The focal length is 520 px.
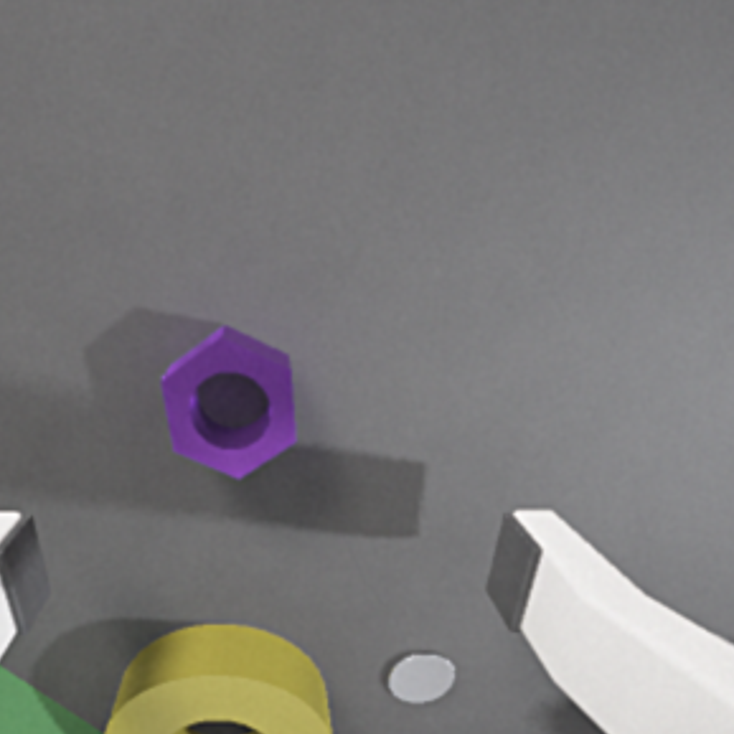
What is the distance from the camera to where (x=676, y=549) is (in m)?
0.147

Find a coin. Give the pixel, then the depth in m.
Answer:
(420, 676), 0.142 m

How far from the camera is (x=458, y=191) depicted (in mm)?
115

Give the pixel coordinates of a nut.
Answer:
[222,438]

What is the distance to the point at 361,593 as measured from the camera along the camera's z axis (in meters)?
0.133

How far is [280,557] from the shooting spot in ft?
0.414

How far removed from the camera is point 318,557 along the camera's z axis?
12.8 centimetres

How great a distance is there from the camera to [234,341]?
0.100 metres

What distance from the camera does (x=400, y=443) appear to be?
0.125 meters
